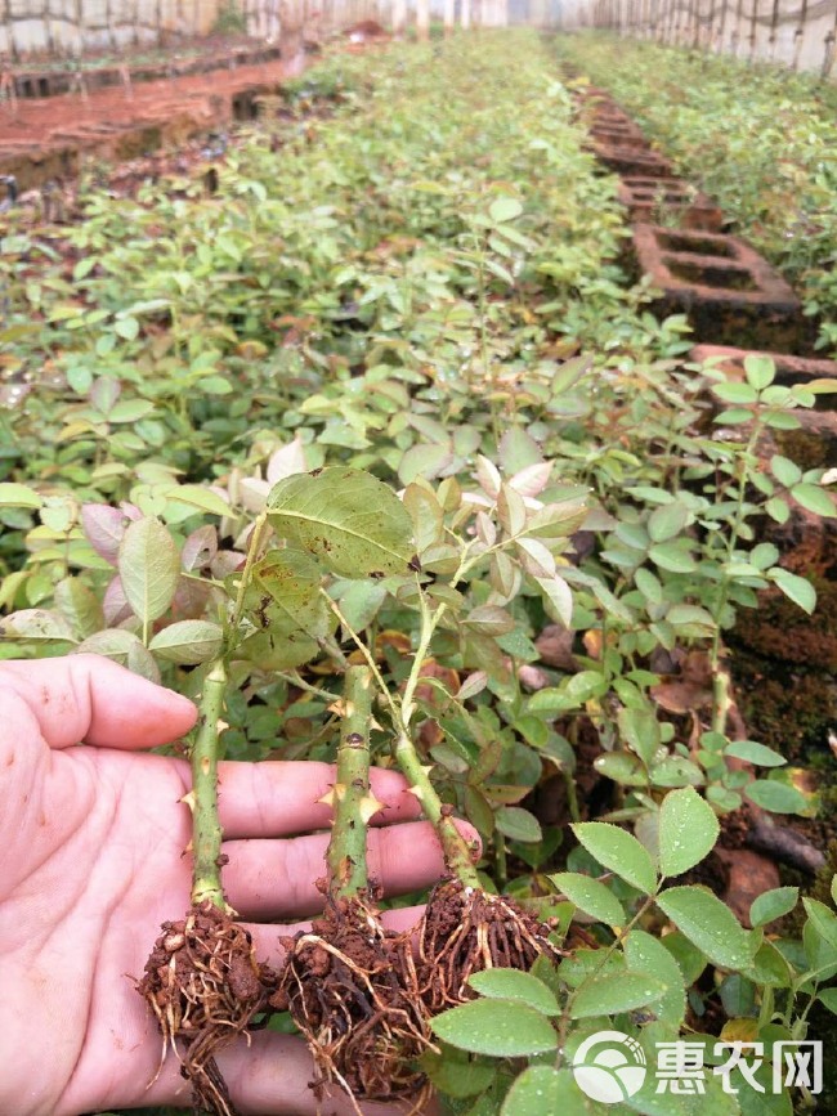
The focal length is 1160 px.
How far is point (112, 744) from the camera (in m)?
0.439
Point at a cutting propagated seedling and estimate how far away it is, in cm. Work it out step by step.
Position in the image: (356, 948)
Opposite edges: (348, 669), (363, 1098)
Apparent size = sqrt((363 - 348)^2 + (1098 - 669)^2) = 429 px
True size: about 13.1 cm
Depth = focal length * true size / apparent size = 1160 * 13.1 / 429 = 35.4 cm
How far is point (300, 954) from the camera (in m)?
0.357
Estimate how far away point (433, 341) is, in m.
0.677
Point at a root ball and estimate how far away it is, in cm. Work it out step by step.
Position in the image: (473, 941)
Opposite edges: (419, 966), (533, 915)
Apparent size = sqrt((533 - 419)^2 + (966 - 915)^2) = 125 px
True size: about 3.9 cm
Depth = focal length * true size / apparent size = 1160 * 3.9 / 125 = 36.2 cm
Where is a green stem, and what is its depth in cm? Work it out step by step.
Position in the image: (723, 594)
Opposite edges: (712, 730), (756, 418)
Apparent size = sqrt((756 - 712)^2 + (730 - 418)^2) = 315 px
True size: about 14.2 cm
Depth = focal length * true size / apparent size = 1160 * 14.2 / 315 = 52.3 cm
